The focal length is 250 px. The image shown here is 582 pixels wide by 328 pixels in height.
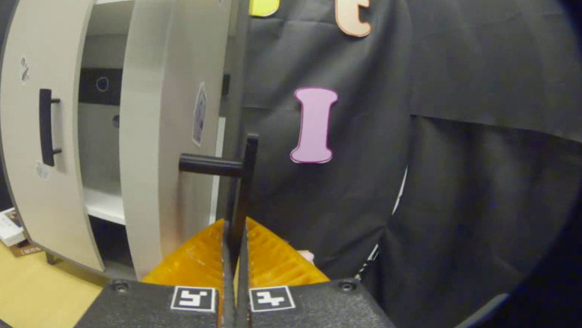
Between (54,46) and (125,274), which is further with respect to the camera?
(125,274)

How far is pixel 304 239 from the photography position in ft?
3.505

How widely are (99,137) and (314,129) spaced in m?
0.751

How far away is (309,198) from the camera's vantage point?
100.1 centimetres

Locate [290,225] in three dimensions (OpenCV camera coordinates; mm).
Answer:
(9, 303, 1027)

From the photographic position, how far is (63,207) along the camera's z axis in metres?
0.311

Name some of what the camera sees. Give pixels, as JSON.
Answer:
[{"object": "book", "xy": [5, 224]}]

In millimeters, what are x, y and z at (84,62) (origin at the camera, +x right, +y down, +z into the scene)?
(-622, -341, 467)

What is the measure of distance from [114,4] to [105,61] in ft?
1.188

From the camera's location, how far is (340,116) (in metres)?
0.904

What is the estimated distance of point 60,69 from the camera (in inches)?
8.74

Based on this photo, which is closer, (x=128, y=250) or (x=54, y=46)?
(x=54, y=46)

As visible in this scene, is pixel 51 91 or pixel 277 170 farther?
pixel 277 170

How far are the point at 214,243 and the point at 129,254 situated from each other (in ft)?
2.034

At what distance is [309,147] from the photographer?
902 millimetres

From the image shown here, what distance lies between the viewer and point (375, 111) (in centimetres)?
94.2

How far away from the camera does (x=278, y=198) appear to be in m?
0.968

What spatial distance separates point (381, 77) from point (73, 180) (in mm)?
1083
